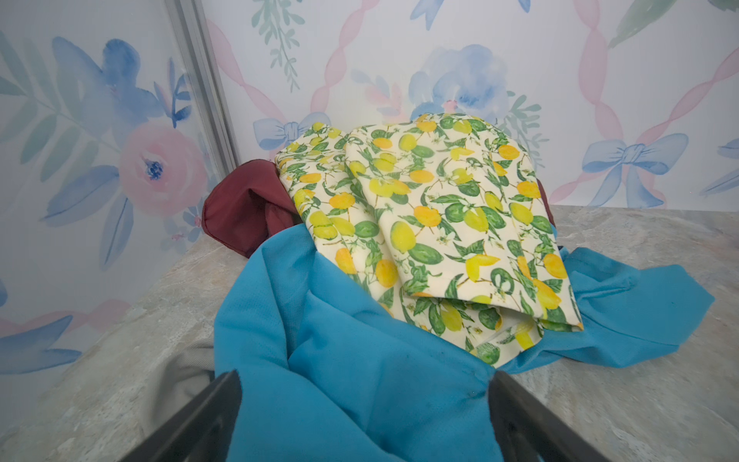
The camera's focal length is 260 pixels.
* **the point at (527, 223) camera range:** 23 centimetres.
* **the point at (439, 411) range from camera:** 14 centimetres.
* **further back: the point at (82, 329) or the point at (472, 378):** The point at (82, 329).
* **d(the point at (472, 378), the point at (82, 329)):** 39 centimetres.
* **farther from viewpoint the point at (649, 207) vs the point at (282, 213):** The point at (649, 207).
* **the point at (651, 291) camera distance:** 22 centimetres.
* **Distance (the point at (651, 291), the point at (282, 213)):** 33 centimetres.
